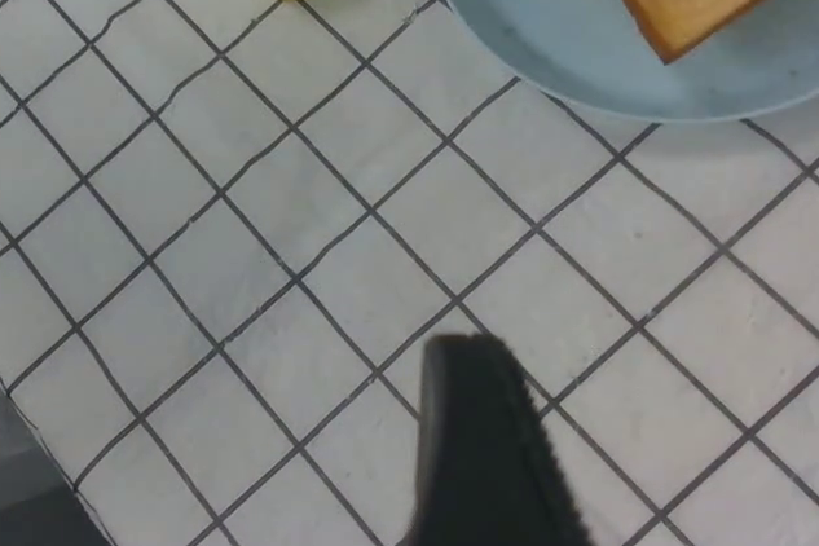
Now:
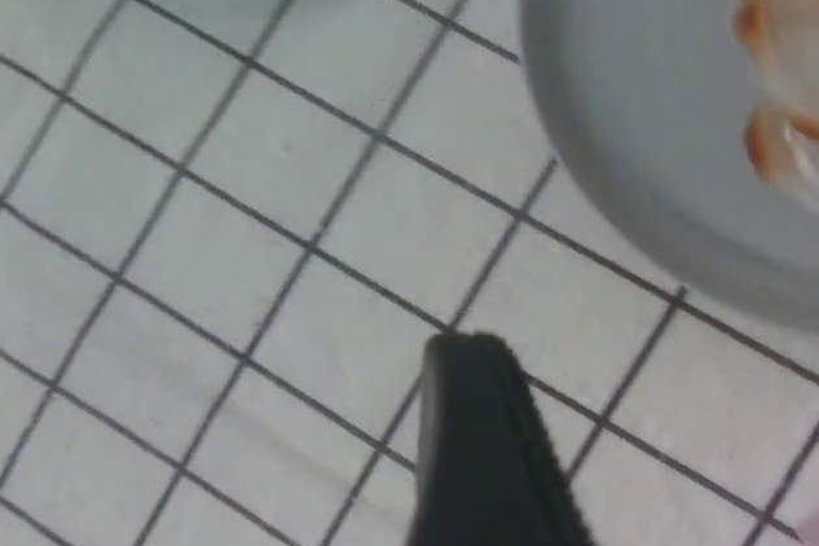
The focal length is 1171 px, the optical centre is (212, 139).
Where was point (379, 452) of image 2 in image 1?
[658, 518]
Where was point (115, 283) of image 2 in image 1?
[454, 304]
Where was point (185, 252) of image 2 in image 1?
[523, 297]
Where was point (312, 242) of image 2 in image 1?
[640, 322]
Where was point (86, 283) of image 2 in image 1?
[428, 297]
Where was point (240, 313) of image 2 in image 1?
[559, 362]
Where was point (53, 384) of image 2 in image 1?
[378, 371]
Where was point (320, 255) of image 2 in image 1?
[645, 335]
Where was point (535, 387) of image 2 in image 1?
[814, 496]
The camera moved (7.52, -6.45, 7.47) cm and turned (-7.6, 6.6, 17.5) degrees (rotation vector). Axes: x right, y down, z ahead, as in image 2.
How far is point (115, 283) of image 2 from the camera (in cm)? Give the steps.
Match in image 1: (454, 304)
Lens distortion: small
Without the rotation = (454, 304) rotated by (7.6, -6.6, -17.5) degrees = (331, 90)
Shift in x = 331 - 115 = 216 px
Pixels from centre = 331 - 212 = 119 px
Depth = (focal length · move right - pixels from centre · move ahead) / shift = (1171 · 7.52 - 119 · 7.47) / 216 = (8805.92 - 888.93) / 216 = 7916.99 / 216 = 36.7 cm
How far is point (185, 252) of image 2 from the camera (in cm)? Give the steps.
Match in image 1: (523, 297)
Lens distortion: small
Without the rotation = (523, 297) rotated by (7.6, -6.6, -17.5) degrees = (392, 63)
Shift in x = 392 - 185 = 207 px
Pixels from centre = 392 - 212 = 180 px
Depth = (focal length · move right - pixels from centre · move ahead) / shift = (1171 · 7.52 - 180 · 7.47) / 207 = (8805.92 - 1344.6) / 207 = 7461.32 / 207 = 36.0 cm
